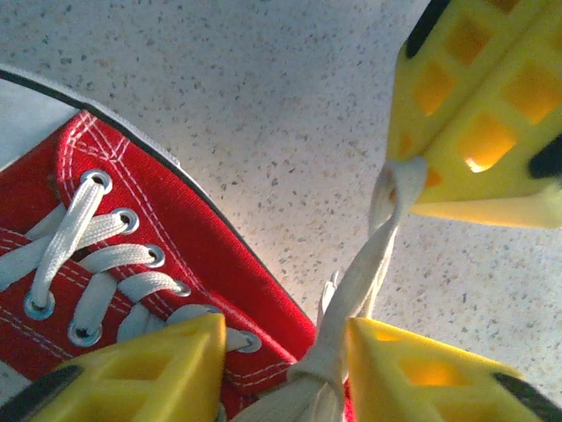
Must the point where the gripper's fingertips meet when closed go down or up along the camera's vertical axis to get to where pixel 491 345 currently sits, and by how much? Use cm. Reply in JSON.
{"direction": "down", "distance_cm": 4.5}

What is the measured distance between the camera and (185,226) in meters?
0.129

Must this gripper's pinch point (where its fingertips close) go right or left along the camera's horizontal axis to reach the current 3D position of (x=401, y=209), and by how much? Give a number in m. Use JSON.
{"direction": "right", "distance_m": 0.028}

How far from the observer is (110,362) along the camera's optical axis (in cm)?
6.6

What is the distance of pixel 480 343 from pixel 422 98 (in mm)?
175

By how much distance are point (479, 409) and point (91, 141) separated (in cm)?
13.1

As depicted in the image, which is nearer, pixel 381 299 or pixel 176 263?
pixel 176 263

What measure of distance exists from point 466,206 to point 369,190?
119 millimetres

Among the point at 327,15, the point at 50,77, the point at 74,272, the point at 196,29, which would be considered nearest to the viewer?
the point at 74,272

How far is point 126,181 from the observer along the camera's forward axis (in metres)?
0.123

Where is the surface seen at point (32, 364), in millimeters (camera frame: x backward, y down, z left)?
(-104, 47, 76)

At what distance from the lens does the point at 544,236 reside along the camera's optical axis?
9.02 inches

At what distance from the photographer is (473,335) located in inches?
7.72

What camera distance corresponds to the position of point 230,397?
0.092 meters

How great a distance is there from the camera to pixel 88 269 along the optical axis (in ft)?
0.347

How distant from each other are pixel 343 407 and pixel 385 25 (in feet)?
0.742

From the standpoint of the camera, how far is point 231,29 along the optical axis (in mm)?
188

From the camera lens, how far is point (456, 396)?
5.7 centimetres

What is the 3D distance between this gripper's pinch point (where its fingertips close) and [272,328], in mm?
37

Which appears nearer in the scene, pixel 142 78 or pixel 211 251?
pixel 211 251

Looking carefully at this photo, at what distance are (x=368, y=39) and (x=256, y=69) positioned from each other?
8.1 cm

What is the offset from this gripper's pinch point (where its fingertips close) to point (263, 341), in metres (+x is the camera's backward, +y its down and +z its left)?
(-0.010, 0.005, 0.006)

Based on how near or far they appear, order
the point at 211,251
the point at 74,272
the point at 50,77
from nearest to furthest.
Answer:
the point at 74,272 → the point at 211,251 → the point at 50,77

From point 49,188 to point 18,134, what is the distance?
0.019 m

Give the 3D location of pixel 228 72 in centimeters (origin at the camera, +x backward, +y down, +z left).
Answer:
(-18.3, -7.4, 2.8)

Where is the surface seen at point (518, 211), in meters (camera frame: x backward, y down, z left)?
(-0.071, 0.000, -0.050)

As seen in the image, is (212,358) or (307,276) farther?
(307,276)
